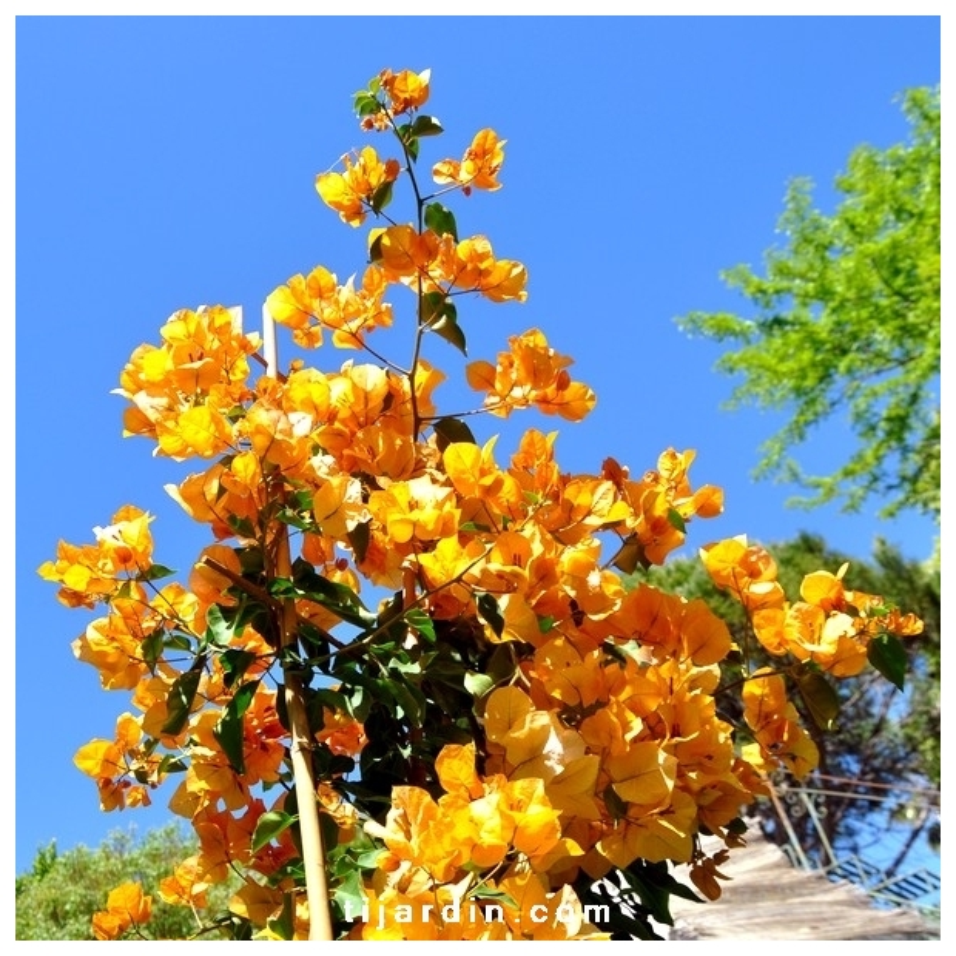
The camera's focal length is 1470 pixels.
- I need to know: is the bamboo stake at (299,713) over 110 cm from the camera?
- Yes.
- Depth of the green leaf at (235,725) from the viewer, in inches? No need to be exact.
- About 58 in.
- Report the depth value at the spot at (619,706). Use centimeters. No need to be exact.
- About 145 cm.
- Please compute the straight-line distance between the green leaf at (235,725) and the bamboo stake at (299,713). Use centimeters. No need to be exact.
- About 7 cm.
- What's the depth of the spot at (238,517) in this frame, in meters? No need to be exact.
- About 1.54 m.
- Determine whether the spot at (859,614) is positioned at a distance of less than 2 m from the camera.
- Yes.
